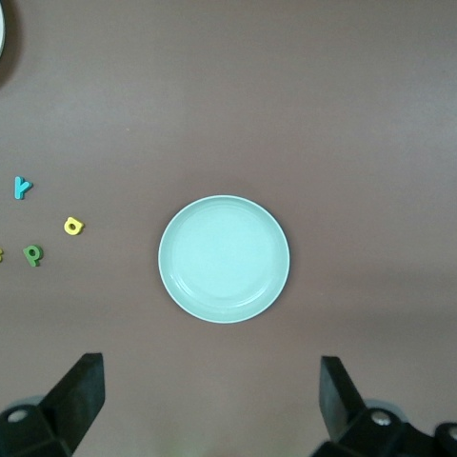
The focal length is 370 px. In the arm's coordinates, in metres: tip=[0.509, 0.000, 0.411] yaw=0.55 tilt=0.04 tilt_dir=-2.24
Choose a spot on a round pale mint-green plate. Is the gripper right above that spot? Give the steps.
Round pale mint-green plate: at (223, 249)
Going straight down, the gripper lands at: (239, 234)
Gap right in the image ≈ -0.025 m
Gap up in the image ≈ -0.024 m
Image right, in the arm's axes = (cos(yaw), sin(yaw)) = (cos(0.55), sin(0.55)) = (0.853, 0.523)
Image up, in the arm's axes = (-sin(yaw), cos(yaw)) = (-0.523, 0.853)
Move = gap right × image right + gap up × image up = -0.025 × (0.853, 0.523) + (-0.024) × (-0.523, 0.853) = (-0.009, -0.034) m
Target = tip + move = (0.509, 0.000) + (-0.009, -0.034) = (0.500, -0.034) m
Length of the move = √((-0.009)² + (-0.034)²) = 0.035 m
Lined up (within 0.02 m)? 0.035 ≥ 0.02, so no
